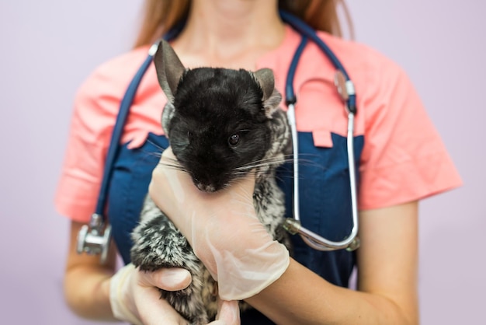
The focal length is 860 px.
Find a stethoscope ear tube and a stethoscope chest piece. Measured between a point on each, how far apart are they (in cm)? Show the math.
Stethoscope ear tube: pixel (350, 111), depth ≈ 87.5 cm
Stethoscope chest piece: pixel (95, 238), depth ≈ 89.4 cm
Gap in the image plane ≈ 29.5 cm
Depth gap = 89.4 − 87.5 = 1.9 cm
Distance = √(gap in the image plane² + depth gap²) = √(29.5² + 1.9²) = 29.6 cm
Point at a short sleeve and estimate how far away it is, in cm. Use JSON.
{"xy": [400, 143], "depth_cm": 90.2}
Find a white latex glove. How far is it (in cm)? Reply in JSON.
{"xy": [220, 230], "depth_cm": 77.6}
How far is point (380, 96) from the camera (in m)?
0.910
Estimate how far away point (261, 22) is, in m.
0.974
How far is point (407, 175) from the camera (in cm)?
89.7
